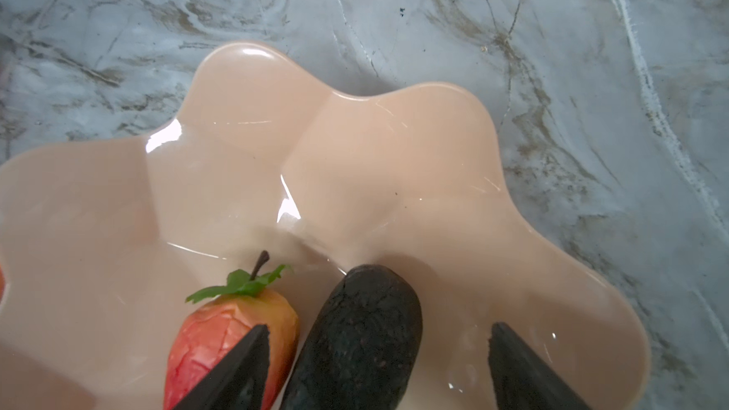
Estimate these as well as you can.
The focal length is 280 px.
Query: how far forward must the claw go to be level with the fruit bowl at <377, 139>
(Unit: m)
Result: Something like 0.064m.
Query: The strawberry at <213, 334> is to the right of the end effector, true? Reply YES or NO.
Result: NO
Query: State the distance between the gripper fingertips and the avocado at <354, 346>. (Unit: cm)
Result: It's 1.7cm.
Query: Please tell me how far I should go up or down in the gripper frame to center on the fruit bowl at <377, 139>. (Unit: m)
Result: It's 0.043m up.
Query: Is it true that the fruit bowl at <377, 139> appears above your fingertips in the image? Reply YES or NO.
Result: YES.
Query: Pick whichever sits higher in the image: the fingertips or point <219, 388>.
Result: In the image, the fingertips appear higher than point <219, 388>.
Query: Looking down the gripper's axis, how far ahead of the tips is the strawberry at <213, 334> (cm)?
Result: Close to 0.8cm.
